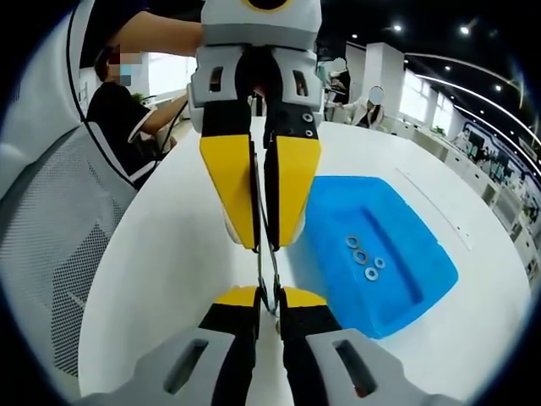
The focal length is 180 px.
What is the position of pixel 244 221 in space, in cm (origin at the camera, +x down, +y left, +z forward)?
(0.6, 1.1, 7.0)

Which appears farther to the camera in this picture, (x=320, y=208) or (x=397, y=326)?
(x=320, y=208)

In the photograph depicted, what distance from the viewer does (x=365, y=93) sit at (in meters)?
2.988

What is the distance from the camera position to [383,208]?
0.669 ft

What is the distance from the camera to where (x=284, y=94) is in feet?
0.264

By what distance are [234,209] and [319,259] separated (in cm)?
12.2

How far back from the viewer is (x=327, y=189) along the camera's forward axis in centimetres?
20.2

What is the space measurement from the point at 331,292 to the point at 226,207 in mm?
122

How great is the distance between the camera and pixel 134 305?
0.354ft

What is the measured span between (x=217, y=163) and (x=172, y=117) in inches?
26.95

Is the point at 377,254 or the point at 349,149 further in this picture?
the point at 349,149

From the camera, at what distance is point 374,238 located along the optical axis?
192 mm

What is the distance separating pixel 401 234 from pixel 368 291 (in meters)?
0.085

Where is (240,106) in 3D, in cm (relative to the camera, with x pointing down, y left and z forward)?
(-4.8, 1.5, 7.5)

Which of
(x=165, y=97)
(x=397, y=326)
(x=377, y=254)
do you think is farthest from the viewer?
(x=165, y=97)

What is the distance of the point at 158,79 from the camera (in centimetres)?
283.9

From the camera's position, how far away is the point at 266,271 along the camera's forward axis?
15.8 cm

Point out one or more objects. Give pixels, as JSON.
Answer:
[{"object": "tweezers", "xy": [275, 264]}]
